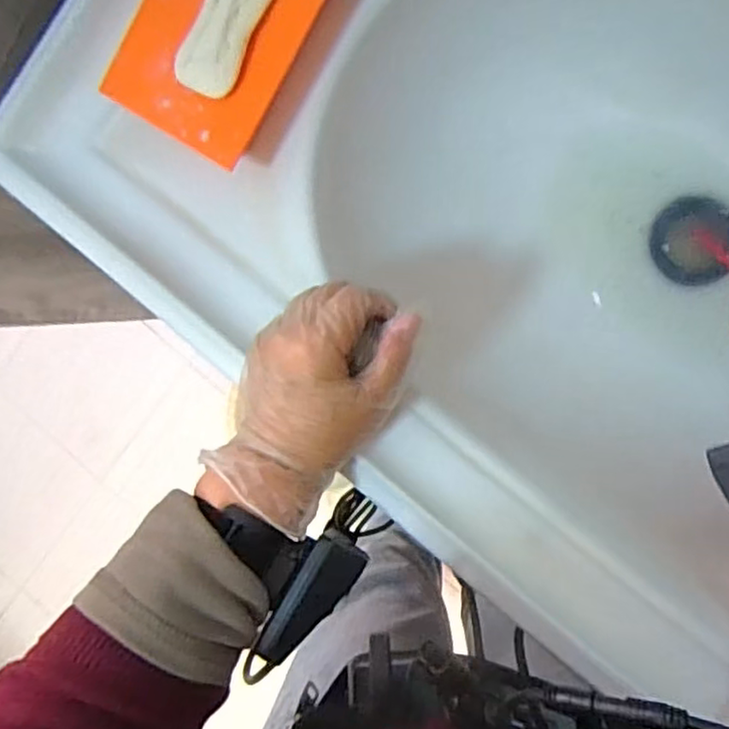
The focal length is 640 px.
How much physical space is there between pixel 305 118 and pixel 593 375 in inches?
10.83

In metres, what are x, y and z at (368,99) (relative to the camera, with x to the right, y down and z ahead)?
(0.003, -0.171, 0.409)

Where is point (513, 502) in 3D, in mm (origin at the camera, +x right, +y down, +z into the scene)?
(90, 83, 386)

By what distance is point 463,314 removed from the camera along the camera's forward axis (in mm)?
472

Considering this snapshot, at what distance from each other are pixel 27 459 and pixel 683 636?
1.350 metres

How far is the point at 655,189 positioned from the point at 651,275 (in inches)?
2.58

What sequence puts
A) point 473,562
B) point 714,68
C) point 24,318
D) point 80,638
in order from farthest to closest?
point 24,318
point 714,68
point 473,562
point 80,638

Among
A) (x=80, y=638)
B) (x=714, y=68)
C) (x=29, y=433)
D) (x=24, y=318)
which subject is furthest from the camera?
(x=29, y=433)

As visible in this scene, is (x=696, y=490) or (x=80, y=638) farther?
(x=696, y=490)

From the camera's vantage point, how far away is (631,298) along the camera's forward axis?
484mm

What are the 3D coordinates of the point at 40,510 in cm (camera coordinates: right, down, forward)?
(-67.5, 30.4, 140.7)

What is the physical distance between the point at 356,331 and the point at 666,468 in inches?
10.23

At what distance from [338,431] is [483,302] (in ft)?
0.623

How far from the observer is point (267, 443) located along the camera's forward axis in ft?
1.129

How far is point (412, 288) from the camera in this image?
456 mm

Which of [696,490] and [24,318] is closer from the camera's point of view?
[696,490]

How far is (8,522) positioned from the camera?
4.695ft

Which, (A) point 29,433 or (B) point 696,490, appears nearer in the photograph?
(B) point 696,490

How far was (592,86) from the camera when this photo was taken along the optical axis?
44.9 centimetres

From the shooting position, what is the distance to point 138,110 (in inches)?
15.24

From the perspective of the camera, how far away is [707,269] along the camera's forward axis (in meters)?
0.470

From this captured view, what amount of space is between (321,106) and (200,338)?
0.162m

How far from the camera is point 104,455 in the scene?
1328 millimetres
